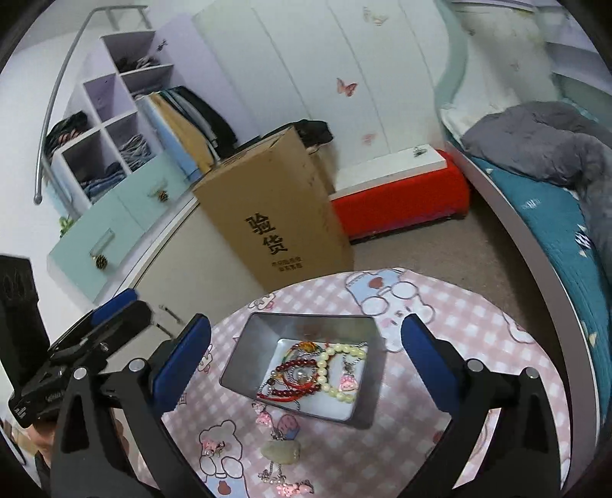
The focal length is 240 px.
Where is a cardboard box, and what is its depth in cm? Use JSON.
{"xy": [266, 201], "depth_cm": 89.6}
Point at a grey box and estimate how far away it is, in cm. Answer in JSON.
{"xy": [247, 365], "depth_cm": 23.8}
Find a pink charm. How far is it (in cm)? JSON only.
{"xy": [347, 381], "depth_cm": 21.2}
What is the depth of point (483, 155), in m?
0.789
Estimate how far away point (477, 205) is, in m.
1.178
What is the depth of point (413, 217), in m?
1.213
